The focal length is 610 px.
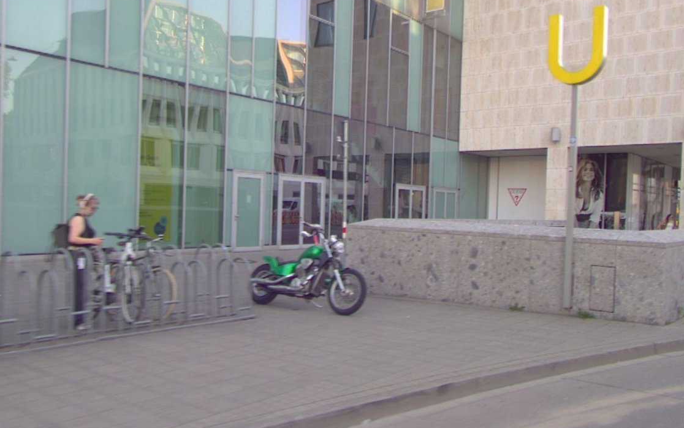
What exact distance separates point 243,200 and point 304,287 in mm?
9557

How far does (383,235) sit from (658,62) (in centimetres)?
1832

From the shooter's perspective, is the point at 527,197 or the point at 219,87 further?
the point at 527,197

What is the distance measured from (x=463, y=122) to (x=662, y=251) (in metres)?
21.2

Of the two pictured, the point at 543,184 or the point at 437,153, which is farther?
the point at 543,184

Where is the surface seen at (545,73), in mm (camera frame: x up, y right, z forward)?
(5781, 8601, 26867)

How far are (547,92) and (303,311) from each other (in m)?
21.3

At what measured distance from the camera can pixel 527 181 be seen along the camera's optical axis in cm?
3084

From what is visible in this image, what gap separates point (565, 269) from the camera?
924cm

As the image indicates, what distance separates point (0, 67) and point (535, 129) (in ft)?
72.8

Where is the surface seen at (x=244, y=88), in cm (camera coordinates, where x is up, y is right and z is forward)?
(364, -296, 1821)

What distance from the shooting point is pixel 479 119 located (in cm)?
2871

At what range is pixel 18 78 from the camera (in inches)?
504

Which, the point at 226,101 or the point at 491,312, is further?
the point at 226,101

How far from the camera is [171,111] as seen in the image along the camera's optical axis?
49.4 metres

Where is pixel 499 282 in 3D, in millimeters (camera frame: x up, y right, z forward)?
(-1041, 2451, 9836)

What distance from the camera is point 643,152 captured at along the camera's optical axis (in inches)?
1147

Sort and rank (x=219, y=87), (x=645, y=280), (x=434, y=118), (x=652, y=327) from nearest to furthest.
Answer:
(x=652, y=327) < (x=645, y=280) < (x=219, y=87) < (x=434, y=118)

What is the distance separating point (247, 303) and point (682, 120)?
20651 millimetres

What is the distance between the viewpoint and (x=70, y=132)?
1383 cm

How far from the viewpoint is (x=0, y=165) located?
40.9 feet

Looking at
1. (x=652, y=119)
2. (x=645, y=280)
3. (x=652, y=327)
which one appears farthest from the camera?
(x=652, y=119)

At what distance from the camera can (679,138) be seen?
24.0 metres
